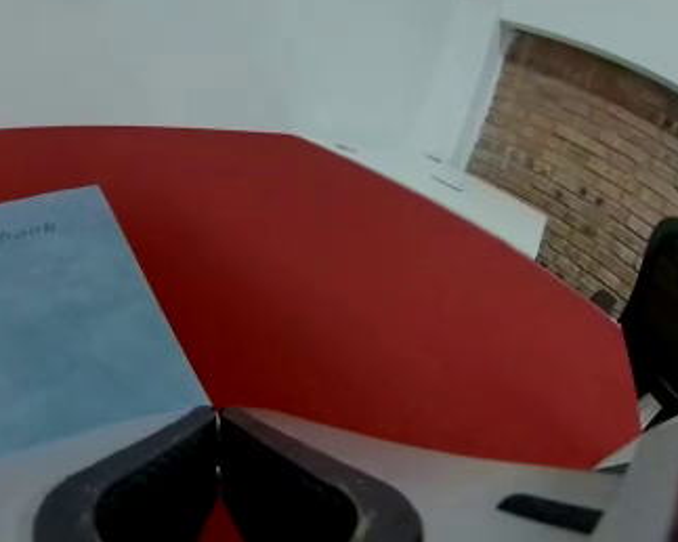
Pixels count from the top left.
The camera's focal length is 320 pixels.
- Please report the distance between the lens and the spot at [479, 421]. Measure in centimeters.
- 19.7 cm
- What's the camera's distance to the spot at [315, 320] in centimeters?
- 21.1 cm
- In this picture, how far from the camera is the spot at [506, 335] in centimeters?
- 30.4 cm
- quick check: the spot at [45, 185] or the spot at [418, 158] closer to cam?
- the spot at [45, 185]
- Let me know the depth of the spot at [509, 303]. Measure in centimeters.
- 36.8 cm
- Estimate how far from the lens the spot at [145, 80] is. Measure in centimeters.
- 43.2 cm
